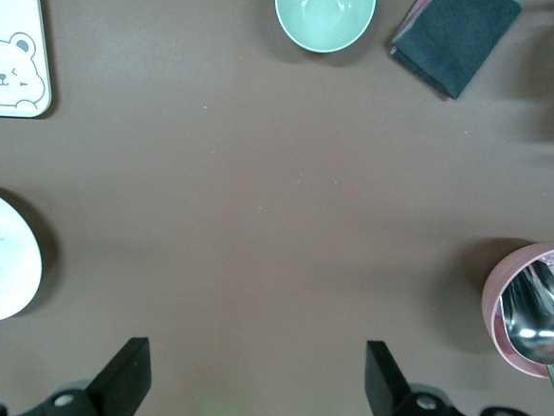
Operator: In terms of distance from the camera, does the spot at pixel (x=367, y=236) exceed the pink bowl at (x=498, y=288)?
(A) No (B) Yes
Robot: B
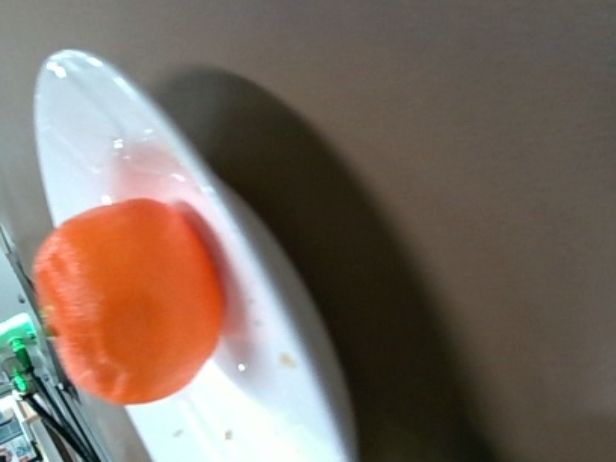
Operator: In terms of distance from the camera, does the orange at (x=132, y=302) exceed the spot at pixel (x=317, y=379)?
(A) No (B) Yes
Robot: B
